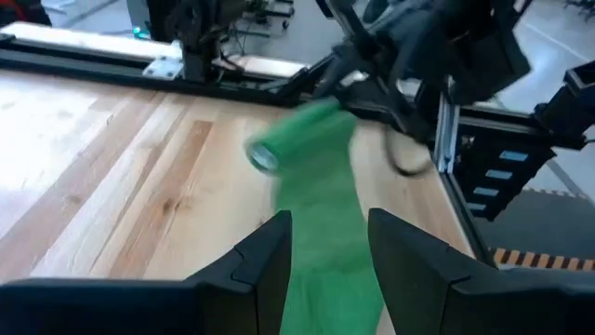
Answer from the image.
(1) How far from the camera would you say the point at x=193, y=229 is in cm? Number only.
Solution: 29.6
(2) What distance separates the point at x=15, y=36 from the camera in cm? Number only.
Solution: 51.4
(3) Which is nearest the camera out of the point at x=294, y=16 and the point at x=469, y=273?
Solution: point at x=469, y=273
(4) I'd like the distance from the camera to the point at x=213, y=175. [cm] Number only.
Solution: 35.4
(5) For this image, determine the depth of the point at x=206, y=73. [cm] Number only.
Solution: 46.0
